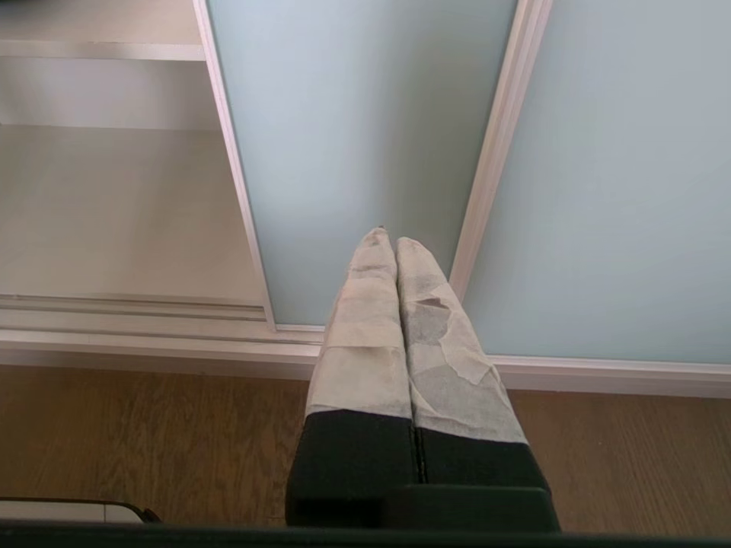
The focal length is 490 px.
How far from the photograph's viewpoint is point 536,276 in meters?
0.626

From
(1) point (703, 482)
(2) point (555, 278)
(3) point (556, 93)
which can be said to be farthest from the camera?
(1) point (703, 482)

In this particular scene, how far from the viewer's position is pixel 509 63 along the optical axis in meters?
0.413

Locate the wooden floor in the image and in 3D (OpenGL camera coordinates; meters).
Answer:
[84,433], at (-0.450, -0.255, -0.758)

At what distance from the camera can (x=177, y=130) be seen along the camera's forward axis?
3.750ft

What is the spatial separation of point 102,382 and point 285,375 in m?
0.314

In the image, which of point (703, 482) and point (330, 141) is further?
point (703, 482)

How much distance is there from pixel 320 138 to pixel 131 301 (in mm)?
523

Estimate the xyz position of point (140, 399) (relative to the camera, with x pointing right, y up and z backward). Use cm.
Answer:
(-37.6, -21.0, -80.0)

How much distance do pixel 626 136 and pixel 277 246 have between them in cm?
41.2

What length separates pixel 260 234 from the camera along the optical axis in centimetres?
62.5

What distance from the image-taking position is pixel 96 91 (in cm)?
106.7

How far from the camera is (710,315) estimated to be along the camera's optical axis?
2.257 ft

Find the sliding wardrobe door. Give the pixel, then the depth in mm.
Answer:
(350, 137), 504 mm

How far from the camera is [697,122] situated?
0.450 m

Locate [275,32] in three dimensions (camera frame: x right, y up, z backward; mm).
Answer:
(-78, 208, -419)

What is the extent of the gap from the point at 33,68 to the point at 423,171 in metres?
0.966

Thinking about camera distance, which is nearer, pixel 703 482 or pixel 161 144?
pixel 703 482

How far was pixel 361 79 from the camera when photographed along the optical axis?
453 millimetres
